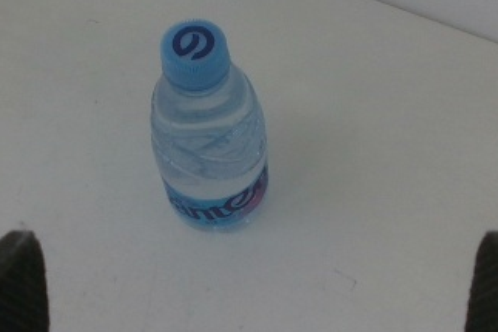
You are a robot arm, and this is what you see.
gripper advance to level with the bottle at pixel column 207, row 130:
0.22 m
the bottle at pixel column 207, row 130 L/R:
Left
